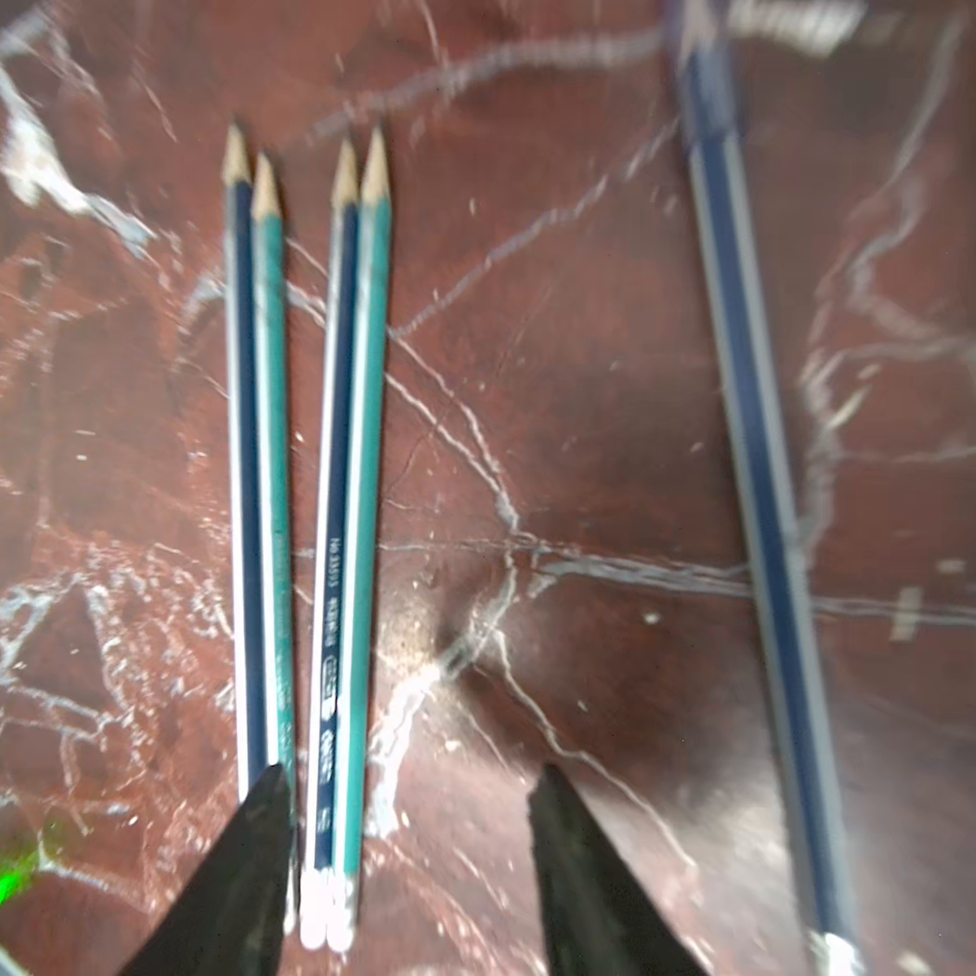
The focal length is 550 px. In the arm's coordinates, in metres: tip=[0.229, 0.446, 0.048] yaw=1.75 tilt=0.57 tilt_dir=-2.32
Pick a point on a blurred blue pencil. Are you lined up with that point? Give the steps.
Blurred blue pencil: at (755, 464)
Spot straight below the gripper: (465, 711)
Error right in the picture ~ 0.056 m
Error up in the picture ~ 0.054 m
Picture right, in the arm's axes = (cos(yaw), sin(yaw)) = (cos(1.75), sin(1.75)) = (-0.178, 0.984)
Picture up, in the arm's axes = (-sin(yaw), cos(yaw)) = (-0.984, -0.178)
Move = error right * picture right + error up * picture up = 0.056 * (-0.178, 0.984) + 0.054 * (-0.984, -0.178) = (-0.063, 0.045) m
Target = tip + move = (0.229, 0.446) + (-0.063, 0.045) = (0.166, 0.491) m
Length of the move = sqrt((-0.063)**2 + 0.045**2) = 0.077 m
Lined up (within 0.02 m)? 0.077 >= 0.02, so no
